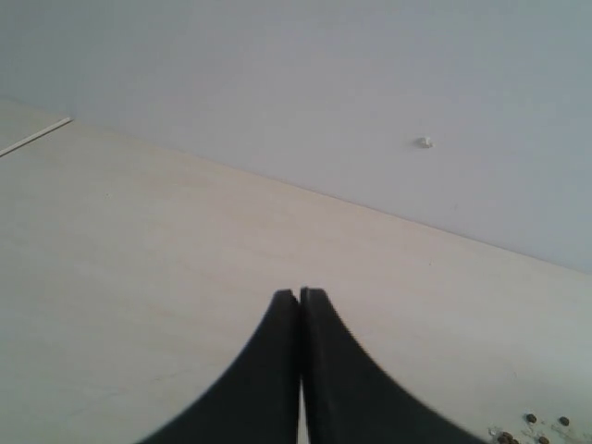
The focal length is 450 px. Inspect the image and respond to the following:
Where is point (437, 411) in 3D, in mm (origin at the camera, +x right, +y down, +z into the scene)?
(122, 179, 392)

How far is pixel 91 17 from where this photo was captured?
64.9 centimetres

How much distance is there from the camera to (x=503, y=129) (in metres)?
0.638

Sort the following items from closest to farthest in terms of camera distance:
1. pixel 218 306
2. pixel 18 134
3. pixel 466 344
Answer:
pixel 218 306 < pixel 466 344 < pixel 18 134

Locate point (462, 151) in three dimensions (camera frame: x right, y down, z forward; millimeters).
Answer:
(243, -73, 661)

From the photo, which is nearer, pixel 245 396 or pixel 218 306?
pixel 245 396

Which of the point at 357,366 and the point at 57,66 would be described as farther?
the point at 57,66

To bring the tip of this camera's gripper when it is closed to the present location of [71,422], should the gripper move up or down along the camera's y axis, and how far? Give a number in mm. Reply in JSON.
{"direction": "down", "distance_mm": 112}

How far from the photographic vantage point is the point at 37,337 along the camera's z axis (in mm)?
351

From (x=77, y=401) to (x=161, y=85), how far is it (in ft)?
1.586

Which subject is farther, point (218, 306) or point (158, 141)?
point (158, 141)

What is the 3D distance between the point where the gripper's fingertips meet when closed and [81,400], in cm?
26.7

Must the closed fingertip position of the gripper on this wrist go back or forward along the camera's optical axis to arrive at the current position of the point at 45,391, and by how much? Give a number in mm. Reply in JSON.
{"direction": "forward", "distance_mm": 194}

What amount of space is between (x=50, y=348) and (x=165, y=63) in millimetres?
446

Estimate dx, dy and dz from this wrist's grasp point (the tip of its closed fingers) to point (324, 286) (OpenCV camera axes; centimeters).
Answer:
(3.2, 6.3, 38.9)

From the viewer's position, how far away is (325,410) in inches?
2.60

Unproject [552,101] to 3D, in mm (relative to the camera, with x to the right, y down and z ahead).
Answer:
(342, -133, 610)

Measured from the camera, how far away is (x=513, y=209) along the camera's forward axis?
0.691 m

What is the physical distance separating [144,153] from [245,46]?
0.716ft

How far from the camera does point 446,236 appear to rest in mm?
710

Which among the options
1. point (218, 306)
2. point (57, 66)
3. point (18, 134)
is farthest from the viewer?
point (57, 66)

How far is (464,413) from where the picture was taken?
1.303 ft

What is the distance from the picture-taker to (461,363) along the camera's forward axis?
0.454m

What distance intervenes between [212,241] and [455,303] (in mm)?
299

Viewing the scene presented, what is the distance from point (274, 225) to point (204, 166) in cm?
17.3

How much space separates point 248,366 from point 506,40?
0.619 meters

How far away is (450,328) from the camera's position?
0.501 metres
